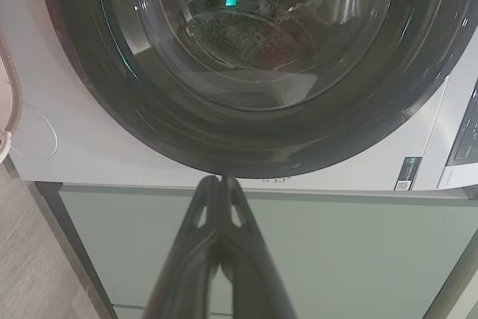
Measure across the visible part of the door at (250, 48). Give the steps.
Actual span ~ 48.1 cm
Opposite edges: (64, 48), (465, 48)
Apparent span = 465 - 64 = 401 px
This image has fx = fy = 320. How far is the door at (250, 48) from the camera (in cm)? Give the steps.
Distance from the camera = focal length * actual span / apparent span = 320 * 48.1 / 401 = 38.4 cm
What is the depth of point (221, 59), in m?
0.470
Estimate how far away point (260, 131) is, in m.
0.468
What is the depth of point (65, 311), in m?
0.816
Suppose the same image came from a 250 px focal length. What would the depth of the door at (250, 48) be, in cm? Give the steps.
Distance from the camera = focal length * actual span / apparent span = 250 * 48.1 / 401 = 30.0 cm
